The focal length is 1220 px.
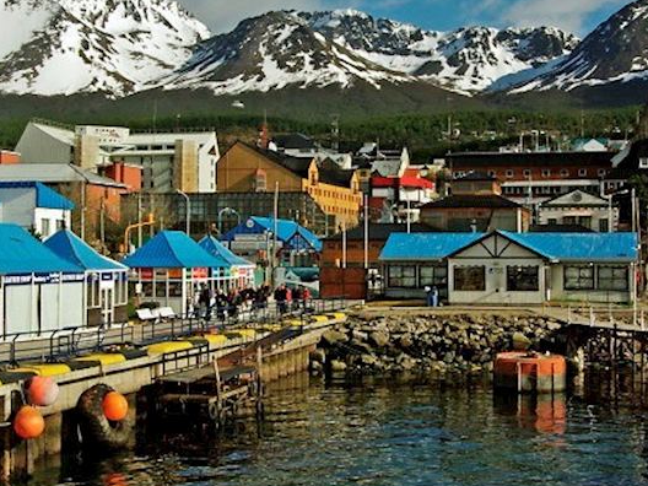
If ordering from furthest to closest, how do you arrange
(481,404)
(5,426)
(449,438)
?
(481,404), (449,438), (5,426)

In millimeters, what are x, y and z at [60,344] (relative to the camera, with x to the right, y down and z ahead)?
(-9038, 3476, 41843)

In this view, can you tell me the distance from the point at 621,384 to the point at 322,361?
14.7m

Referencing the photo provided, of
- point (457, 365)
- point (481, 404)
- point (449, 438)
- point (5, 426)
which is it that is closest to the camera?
point (5, 426)

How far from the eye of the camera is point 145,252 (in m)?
65.4

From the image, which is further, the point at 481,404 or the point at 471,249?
the point at 471,249

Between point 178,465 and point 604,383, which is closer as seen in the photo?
point 178,465

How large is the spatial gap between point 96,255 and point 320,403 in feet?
38.7

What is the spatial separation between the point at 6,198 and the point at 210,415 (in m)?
38.3

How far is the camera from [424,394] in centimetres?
5145

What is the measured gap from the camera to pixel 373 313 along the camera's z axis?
67143 mm

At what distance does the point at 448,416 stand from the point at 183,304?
2345cm

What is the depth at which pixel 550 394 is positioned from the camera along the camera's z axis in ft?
166

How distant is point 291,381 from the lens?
55.8m

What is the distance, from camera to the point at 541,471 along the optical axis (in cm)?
3507

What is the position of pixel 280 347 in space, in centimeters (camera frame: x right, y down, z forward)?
(-197, 474, 5522)

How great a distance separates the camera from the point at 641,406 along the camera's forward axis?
4801 cm

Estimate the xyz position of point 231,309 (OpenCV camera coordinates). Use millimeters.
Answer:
(-4389, 3166, 57788)

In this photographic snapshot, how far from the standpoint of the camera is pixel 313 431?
4176 cm

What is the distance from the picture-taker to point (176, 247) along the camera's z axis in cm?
6568

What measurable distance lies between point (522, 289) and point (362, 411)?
26.9 m

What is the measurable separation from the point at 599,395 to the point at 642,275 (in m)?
30.7

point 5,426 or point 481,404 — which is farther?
point 481,404
